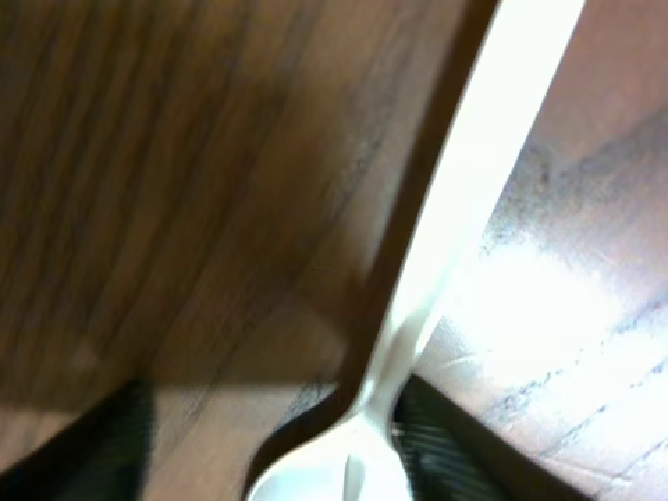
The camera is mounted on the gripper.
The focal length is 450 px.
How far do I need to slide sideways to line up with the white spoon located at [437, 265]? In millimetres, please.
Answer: It's 32 mm right.
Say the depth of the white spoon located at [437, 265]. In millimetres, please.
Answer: Depth: 84 mm.
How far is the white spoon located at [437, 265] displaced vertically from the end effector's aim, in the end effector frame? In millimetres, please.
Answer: You need 33 mm up.
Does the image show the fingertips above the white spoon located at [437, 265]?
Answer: No.
